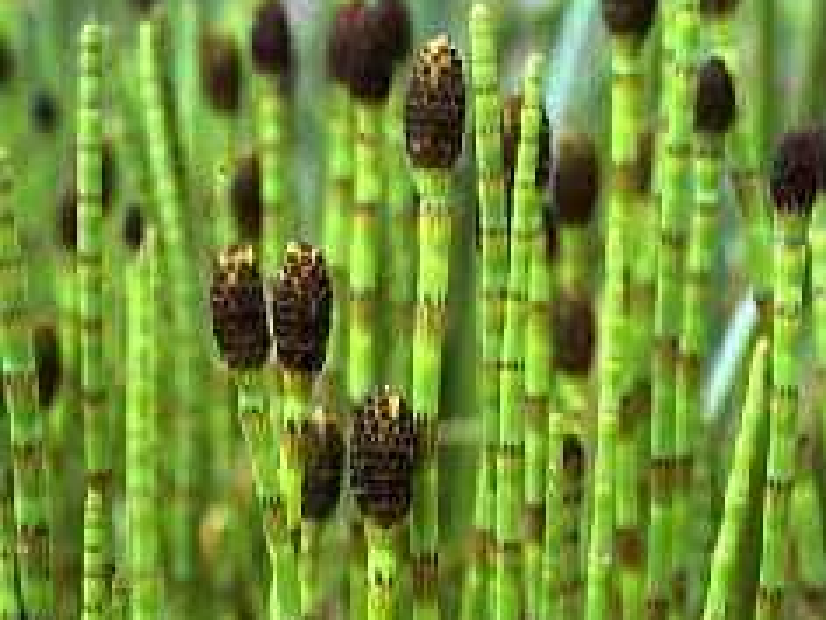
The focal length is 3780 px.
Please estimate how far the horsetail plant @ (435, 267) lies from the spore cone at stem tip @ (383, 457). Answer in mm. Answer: 39
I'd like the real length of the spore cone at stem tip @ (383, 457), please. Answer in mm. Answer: 18
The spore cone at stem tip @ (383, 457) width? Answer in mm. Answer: 8
